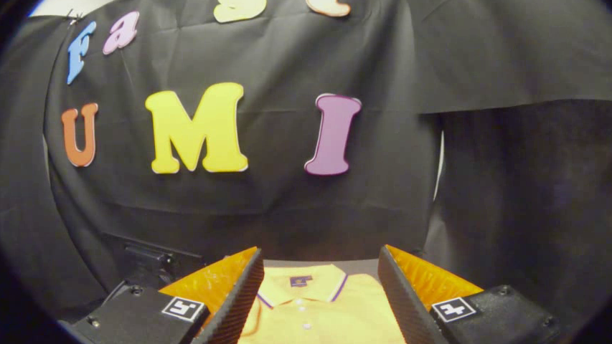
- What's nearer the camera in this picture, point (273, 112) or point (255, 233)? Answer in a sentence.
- Of point (273, 112) and point (255, 233), the lower depth value goes to point (273, 112).
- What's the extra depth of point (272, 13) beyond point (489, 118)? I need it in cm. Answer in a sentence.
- The depth offset of point (272, 13) relative to point (489, 118) is 17.1 centimetres.
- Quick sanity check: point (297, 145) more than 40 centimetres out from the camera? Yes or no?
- yes
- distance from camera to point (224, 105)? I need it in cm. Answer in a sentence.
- From the viewpoint of this photo, point (224, 105) is 66.4 centimetres away.
